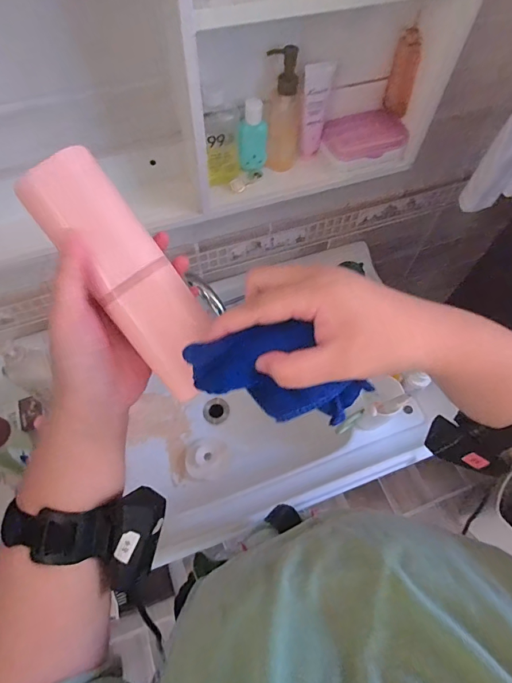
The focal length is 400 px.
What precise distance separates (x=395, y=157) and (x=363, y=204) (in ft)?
0.673

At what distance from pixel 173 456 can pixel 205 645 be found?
0.624 m

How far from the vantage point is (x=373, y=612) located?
26.1 centimetres

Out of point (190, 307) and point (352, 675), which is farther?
point (190, 307)

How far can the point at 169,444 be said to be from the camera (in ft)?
2.919

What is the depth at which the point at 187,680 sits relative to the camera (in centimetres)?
25.7

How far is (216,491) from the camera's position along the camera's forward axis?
833 millimetres

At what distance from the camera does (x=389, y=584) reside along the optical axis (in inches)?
10.69

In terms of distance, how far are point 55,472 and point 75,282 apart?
5.53 inches

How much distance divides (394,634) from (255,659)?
8.7 centimetres

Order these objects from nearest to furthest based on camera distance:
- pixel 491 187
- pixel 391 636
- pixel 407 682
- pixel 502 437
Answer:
pixel 407 682
pixel 391 636
pixel 502 437
pixel 491 187

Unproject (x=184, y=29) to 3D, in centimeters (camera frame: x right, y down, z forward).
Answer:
(-6.6, -29.0, 37.2)

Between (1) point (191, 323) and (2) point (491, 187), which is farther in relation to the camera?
(2) point (491, 187)

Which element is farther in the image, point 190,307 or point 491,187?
point 491,187

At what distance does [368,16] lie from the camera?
552 millimetres

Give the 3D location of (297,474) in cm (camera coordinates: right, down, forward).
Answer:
(8.4, 27.1, 81.3)

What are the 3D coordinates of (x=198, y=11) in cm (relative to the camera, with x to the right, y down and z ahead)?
(-5.3, -30.1, 36.5)

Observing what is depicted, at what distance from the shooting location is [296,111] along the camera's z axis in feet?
1.828

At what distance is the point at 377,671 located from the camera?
23.1 centimetres

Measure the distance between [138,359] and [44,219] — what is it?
125 millimetres

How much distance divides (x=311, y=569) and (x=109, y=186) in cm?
32.7

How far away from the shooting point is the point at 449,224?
1.016 m

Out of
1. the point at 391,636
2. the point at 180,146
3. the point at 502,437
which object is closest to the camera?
the point at 391,636
